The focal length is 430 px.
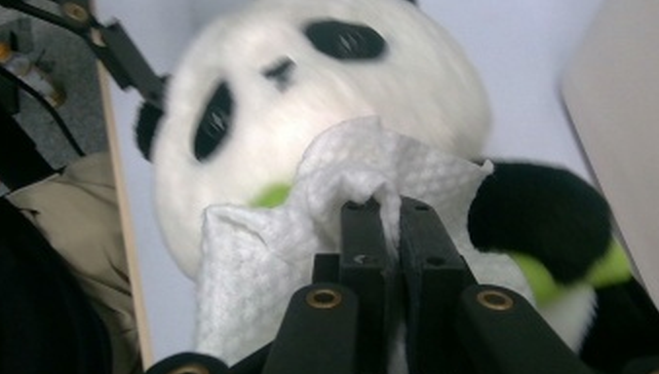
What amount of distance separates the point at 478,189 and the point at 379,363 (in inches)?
2.50

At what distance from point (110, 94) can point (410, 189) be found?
27.3 cm

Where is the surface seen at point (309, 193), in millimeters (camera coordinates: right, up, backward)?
(-5, -2, -103)

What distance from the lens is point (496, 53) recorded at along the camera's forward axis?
0.297m

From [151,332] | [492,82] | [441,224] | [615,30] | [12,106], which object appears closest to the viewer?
[441,224]

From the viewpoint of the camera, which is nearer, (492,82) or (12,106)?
(492,82)

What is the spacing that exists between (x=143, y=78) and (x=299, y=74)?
66 millimetres

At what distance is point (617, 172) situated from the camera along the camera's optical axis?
0.746ft

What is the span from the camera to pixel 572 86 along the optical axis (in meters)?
0.258

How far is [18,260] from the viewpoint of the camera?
32.2 cm

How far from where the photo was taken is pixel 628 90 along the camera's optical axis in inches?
8.20

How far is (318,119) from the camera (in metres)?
0.121

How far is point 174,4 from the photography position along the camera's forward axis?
13.50 inches

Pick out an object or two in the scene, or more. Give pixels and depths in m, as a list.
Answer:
- white wet wipe (262, 258): 0.098 m

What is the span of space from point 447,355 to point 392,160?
5.3 cm

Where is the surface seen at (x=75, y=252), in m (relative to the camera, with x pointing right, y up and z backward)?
(-0.214, -0.055, -0.360)

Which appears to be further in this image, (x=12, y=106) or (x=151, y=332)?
(x=12, y=106)

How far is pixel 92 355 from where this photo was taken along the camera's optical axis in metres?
0.324
